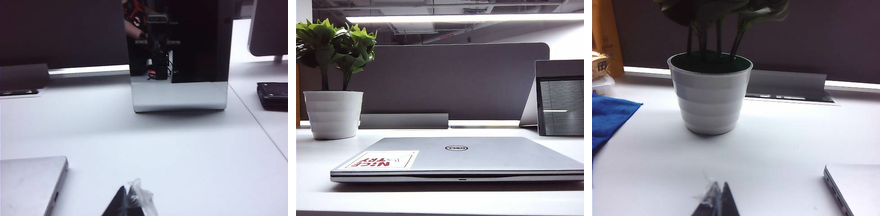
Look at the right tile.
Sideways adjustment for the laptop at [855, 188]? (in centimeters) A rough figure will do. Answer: right by 16
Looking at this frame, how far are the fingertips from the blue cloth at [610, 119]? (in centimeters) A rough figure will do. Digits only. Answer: 41
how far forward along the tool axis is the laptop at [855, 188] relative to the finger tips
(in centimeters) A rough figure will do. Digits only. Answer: 13
